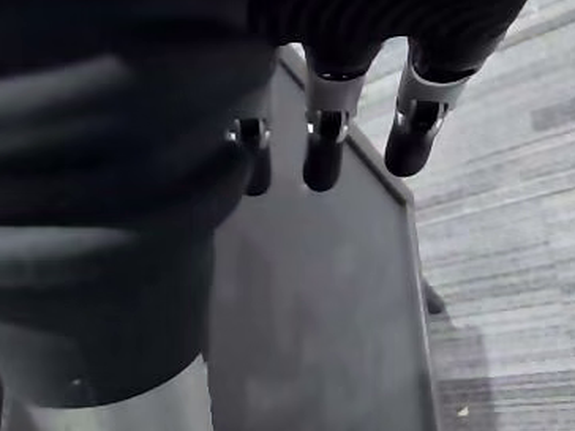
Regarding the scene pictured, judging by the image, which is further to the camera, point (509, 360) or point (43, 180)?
point (509, 360)

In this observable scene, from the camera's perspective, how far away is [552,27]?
0.75 metres

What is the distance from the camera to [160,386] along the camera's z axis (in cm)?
6.4

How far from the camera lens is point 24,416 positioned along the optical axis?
0.290 ft

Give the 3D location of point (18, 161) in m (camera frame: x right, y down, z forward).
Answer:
(-0.023, -0.005, 0.040)

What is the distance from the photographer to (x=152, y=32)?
4.0 centimetres

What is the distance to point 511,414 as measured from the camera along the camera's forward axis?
56.8 centimetres

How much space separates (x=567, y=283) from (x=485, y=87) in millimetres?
322

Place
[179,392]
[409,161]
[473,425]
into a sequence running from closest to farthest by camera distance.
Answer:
1. [179,392]
2. [409,161]
3. [473,425]

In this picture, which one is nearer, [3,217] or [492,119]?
[3,217]

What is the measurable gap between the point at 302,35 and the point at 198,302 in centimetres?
4.0

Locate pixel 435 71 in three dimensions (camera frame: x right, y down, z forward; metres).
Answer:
(0.034, -0.033, 0.119)

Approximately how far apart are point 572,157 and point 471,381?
0.32 metres

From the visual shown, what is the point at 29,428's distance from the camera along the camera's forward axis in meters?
0.09

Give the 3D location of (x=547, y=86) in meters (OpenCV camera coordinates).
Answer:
(0.363, -0.178, 0.721)

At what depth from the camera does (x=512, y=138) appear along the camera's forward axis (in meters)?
0.71

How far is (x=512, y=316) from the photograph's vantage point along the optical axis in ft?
2.01

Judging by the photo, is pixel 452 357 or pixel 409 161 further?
pixel 452 357

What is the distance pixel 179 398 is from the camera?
71mm

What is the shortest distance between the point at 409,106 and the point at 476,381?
1.786 feet

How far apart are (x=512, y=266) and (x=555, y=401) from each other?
0.576ft

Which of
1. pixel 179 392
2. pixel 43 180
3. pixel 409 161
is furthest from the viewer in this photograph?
pixel 409 161

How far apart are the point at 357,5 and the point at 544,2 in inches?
33.66
